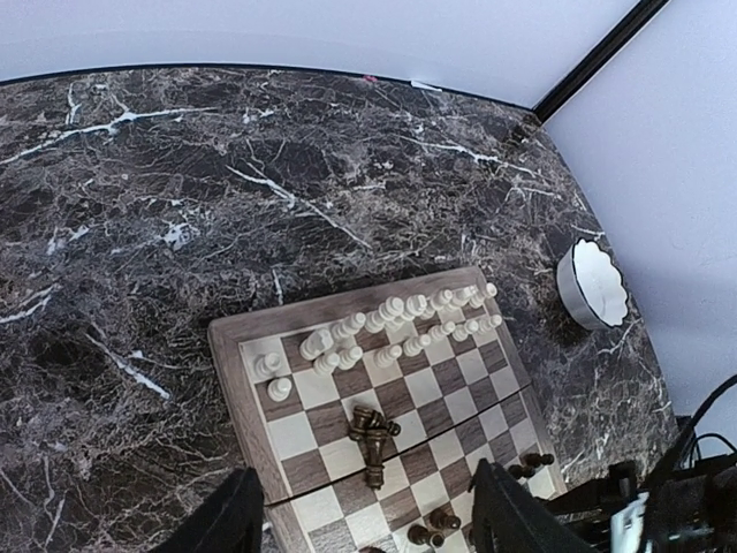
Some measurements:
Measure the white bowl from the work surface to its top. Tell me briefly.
It's 4.5 cm tall.

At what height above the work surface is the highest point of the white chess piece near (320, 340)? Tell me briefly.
It reaches 6.4 cm.

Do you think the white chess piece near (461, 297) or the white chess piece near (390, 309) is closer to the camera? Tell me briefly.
The white chess piece near (390, 309) is in front.

